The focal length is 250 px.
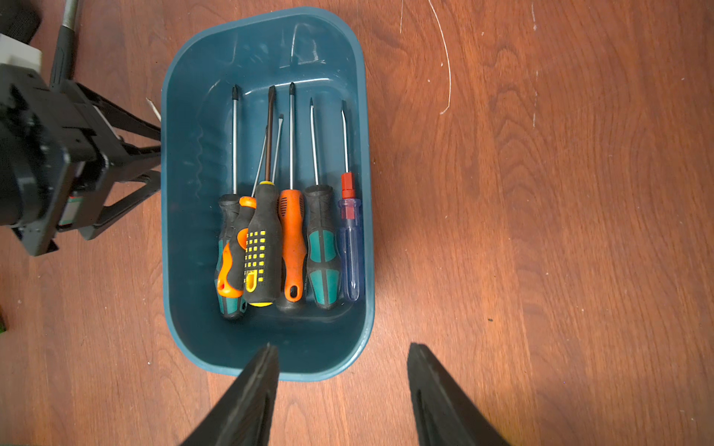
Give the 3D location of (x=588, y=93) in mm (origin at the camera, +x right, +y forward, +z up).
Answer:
(190, 197, 94)

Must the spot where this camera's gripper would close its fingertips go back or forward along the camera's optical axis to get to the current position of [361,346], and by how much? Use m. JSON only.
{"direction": "forward", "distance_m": 0.069}

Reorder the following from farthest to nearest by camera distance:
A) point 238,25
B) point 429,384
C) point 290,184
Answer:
1. point 290,184
2. point 238,25
3. point 429,384

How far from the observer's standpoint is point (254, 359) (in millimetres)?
84

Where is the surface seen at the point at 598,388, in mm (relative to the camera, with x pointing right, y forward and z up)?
(191, 190, -120)

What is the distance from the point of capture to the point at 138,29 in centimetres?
28.8

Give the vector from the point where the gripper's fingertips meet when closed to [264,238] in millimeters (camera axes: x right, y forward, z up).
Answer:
(-66, 102, 38)

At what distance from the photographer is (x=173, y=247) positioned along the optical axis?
205 mm

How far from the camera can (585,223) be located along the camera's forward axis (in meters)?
0.195

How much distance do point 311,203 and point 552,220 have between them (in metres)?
0.196

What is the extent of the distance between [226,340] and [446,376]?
0.195 metres

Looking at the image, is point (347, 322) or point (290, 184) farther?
point (290, 184)

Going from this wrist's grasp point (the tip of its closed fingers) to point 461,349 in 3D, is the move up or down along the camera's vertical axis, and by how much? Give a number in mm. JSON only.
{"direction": "down", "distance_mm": 50}

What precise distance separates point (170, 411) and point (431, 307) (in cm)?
29.3

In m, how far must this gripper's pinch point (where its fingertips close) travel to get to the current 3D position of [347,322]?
0.117

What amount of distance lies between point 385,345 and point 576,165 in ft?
0.680

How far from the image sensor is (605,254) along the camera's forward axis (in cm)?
19.2

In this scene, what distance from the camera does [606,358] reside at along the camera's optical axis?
190 mm

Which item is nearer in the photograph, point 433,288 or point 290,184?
point 433,288

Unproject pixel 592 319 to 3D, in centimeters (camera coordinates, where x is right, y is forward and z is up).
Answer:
(18.9, 19.2, -7.1)

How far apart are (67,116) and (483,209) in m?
0.303

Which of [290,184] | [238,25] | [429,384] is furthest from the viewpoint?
[290,184]

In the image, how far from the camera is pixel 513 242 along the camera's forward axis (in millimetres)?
204

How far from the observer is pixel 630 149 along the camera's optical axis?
0.627 ft

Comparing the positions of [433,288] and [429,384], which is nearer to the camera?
[429,384]

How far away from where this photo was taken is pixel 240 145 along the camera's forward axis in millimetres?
251

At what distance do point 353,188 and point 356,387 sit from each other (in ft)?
0.548
